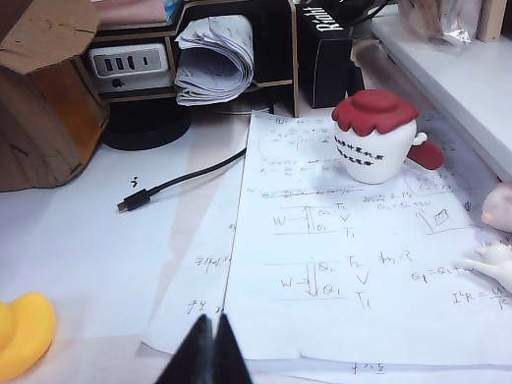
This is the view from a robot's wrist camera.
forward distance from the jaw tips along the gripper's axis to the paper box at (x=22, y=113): 0.251 m.
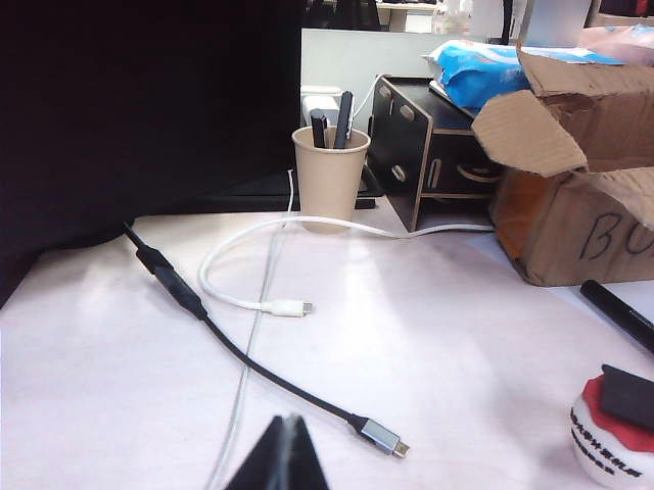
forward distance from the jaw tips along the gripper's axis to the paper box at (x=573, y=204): 0.263 m.
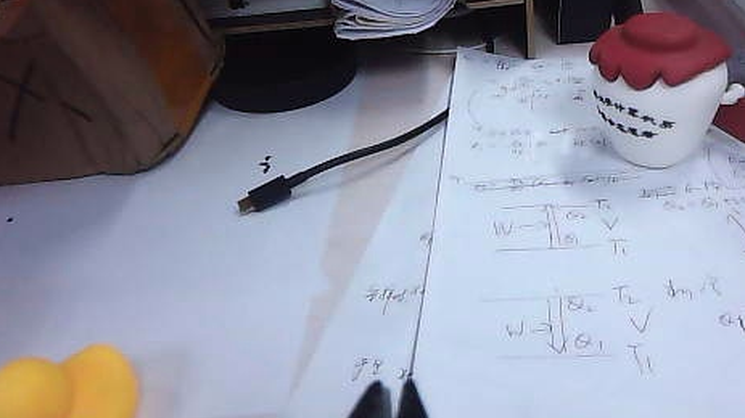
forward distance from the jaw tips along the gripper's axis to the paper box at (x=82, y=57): 0.251 m.
